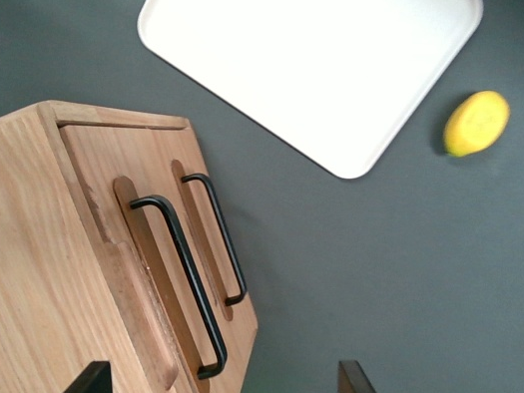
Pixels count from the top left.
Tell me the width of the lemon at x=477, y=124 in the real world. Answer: I'd say 6 cm.
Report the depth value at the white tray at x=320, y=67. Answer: The camera is 50 cm from the white tray at x=320, y=67.
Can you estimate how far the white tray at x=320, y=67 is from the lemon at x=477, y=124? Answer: My estimate is 21 cm.
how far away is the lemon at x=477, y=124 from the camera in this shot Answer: About 46 cm.
